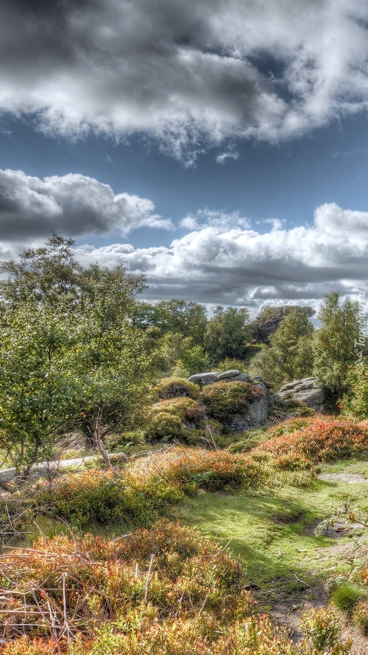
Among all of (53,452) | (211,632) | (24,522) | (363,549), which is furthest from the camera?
(53,452)

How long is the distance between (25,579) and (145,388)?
31.9ft

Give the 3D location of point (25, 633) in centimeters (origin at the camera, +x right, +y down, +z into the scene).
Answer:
(-159, 308, 338)

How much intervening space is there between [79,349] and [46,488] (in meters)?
3.79

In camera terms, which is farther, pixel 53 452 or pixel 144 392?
pixel 144 392

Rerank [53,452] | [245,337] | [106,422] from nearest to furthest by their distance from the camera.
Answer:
[53,452] < [106,422] < [245,337]

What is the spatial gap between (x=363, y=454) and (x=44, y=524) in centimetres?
1042

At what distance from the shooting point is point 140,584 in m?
3.99

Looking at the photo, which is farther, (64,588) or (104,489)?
(104,489)

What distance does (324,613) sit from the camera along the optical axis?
322cm

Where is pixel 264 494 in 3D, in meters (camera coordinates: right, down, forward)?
(2.10, 4.35, 8.75)

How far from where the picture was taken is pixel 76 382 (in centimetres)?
816

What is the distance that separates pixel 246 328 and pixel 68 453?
56.6m

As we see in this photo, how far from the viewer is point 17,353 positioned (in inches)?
304

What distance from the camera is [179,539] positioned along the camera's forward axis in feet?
18.1

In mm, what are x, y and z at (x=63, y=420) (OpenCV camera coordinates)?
(-2986, 2291, 8336)

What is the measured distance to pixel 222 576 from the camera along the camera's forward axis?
4.57 metres

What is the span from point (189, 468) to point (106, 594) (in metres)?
6.08

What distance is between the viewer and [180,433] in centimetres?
1700

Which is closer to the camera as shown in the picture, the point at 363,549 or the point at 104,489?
the point at 363,549

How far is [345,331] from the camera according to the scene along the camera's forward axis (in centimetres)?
2823

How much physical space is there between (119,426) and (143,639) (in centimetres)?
1010

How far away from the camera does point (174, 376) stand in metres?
30.8
